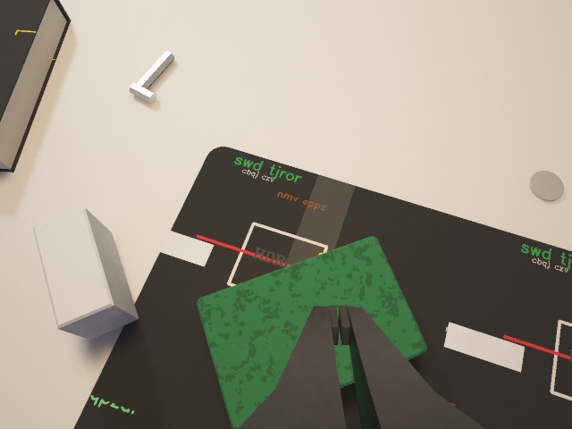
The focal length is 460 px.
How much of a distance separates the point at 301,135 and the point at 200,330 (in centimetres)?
13.8

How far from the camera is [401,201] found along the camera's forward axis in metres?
0.28

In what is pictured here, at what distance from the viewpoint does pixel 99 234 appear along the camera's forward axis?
24.8cm

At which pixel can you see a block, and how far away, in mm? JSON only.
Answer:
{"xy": [84, 275], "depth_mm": 227}

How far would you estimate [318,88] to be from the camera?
316 mm

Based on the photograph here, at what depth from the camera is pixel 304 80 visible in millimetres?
319

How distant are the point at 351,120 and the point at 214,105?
93mm

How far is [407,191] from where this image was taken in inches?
11.15

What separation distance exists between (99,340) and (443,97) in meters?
0.26

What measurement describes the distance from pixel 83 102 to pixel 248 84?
0.11 m

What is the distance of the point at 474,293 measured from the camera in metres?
0.25

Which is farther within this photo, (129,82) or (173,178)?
(129,82)

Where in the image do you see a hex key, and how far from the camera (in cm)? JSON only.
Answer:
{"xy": [151, 78], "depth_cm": 31.6}

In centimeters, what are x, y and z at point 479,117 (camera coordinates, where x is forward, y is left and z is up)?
(30.3, -13.2, 6.6)

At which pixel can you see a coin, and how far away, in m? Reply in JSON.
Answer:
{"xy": [546, 186], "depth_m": 0.279}

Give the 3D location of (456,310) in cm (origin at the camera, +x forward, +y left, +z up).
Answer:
(25.1, -9.6, -5.4)

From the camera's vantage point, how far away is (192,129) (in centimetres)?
30.6

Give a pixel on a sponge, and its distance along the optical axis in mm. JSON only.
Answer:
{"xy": [281, 309], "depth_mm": 227}

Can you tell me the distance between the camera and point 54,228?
9.32 inches

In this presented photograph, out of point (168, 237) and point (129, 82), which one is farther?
point (129, 82)
